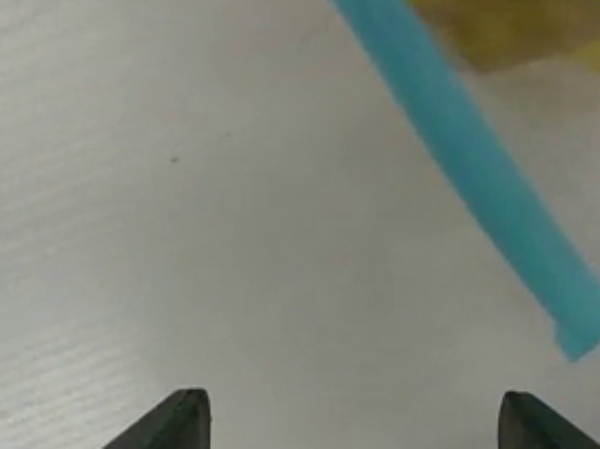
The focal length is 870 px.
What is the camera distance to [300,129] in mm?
243

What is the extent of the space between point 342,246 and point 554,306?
0.209 feet

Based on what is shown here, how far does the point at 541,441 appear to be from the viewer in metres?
0.114

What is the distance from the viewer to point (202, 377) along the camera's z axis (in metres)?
0.240

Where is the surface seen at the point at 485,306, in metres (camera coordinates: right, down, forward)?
(0.054, 0.024, 0.246)

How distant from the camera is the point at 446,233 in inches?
9.67

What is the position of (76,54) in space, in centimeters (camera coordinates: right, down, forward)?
(-5.9, -4.5, 23.9)

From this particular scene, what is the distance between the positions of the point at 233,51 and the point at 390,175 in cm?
5.5

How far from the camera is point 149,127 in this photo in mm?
240

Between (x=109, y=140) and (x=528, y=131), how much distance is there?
0.117 meters

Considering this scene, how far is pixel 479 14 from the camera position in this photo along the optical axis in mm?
242

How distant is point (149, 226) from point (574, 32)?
0.130 m

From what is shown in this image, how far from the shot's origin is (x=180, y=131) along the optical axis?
0.241 m

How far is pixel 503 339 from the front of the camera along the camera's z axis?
0.246 m

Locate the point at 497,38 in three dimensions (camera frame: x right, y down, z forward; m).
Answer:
(0.055, -0.052, 0.244)

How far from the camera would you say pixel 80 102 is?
0.239 metres

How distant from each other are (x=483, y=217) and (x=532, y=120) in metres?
0.032

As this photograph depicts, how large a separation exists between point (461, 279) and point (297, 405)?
0.059m
